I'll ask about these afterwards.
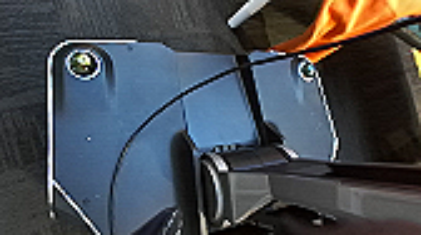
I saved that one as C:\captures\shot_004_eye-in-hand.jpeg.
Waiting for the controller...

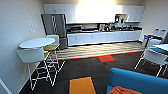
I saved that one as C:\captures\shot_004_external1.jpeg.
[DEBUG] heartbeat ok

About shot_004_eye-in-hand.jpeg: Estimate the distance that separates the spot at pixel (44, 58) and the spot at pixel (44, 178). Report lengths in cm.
about 32.9 cm

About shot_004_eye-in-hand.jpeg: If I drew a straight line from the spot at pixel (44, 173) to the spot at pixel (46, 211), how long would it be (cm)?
about 10.2 cm

